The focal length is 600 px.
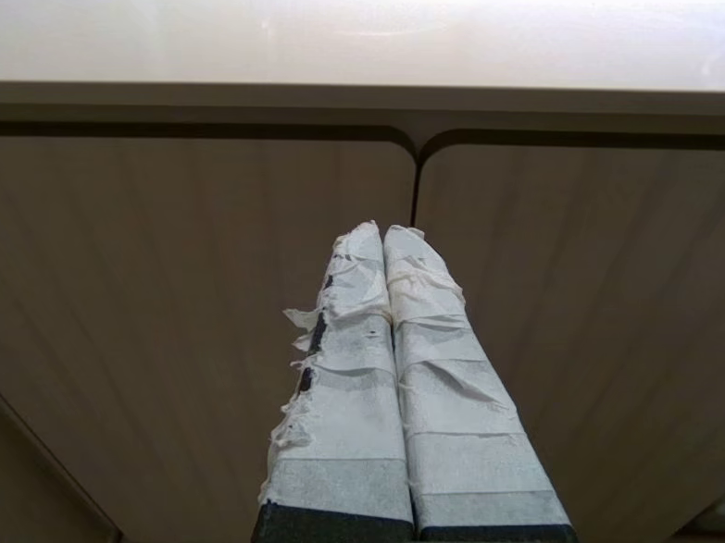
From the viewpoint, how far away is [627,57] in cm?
36.9

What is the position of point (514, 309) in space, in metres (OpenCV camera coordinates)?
(0.120, 0.030, 0.487)

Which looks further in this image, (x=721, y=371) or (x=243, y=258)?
(x=721, y=371)

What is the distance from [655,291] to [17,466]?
2.463ft

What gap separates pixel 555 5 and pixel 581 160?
11.6 cm

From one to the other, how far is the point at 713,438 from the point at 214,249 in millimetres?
546

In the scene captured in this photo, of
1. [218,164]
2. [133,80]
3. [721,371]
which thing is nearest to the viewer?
[133,80]

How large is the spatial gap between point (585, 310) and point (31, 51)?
433 millimetres

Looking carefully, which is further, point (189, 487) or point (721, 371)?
point (189, 487)

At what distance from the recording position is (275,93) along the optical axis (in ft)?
1.143

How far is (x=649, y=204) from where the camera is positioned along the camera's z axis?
1.323 ft

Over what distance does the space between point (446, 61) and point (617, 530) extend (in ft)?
2.493

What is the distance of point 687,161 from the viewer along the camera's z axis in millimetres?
378

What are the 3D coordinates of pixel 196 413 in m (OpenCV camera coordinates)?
(-0.178, 0.151, 0.633)

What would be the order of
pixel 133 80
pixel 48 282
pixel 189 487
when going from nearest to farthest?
pixel 133 80 < pixel 48 282 < pixel 189 487

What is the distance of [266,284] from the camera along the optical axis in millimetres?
469

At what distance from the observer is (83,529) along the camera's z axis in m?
0.919

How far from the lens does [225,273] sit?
1.506 ft

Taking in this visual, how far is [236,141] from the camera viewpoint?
14.50 inches

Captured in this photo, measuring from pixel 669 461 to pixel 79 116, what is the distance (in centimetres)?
68.1

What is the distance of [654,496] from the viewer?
2.483ft

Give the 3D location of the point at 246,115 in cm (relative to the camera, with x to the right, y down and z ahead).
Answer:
(-7.0, -9.4, 36.2)
